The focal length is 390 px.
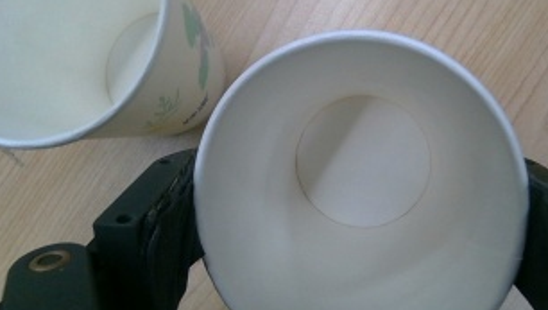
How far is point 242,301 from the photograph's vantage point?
0.291 feet

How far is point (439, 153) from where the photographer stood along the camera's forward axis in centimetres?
11.8

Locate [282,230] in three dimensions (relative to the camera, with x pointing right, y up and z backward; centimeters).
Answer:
(0.3, -2.3, -11.7)

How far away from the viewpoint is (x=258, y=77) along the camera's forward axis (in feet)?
0.29

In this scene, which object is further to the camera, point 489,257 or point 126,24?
point 126,24

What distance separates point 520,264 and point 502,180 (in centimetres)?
1.8

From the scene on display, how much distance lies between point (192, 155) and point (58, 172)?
11.7cm

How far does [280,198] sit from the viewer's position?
0.415 ft

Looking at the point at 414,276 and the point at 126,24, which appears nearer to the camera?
the point at 414,276

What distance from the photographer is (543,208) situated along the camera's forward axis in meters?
0.07

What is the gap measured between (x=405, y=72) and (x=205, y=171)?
54 mm

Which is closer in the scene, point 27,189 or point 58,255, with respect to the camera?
point 58,255

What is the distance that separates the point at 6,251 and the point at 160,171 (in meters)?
0.14

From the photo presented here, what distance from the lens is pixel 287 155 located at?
13.5 centimetres

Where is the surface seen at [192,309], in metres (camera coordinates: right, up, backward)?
(-0.035, -0.067, -0.170)

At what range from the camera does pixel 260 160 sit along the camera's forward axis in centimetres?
11.2

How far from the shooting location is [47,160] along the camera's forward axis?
0.606 feet
